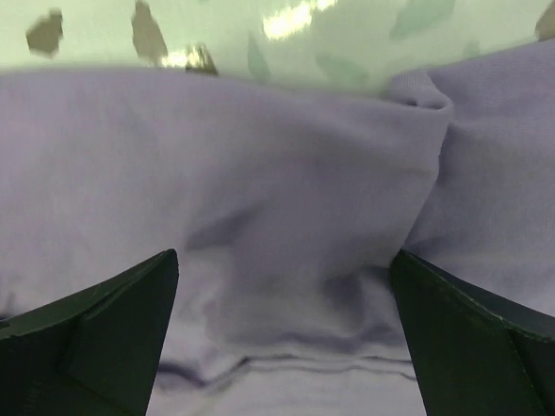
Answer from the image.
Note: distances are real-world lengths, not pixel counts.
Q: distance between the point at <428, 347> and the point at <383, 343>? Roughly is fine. 2 inches.
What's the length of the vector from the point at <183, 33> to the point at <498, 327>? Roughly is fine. 5 inches.
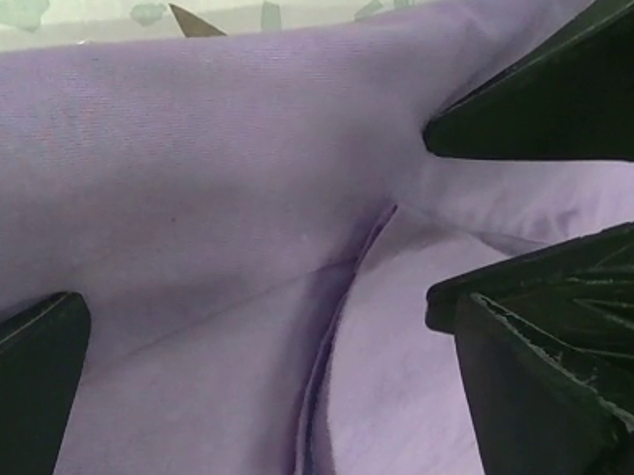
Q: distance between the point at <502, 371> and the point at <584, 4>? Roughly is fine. 6 inches.
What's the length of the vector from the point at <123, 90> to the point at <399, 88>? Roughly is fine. 3 inches.
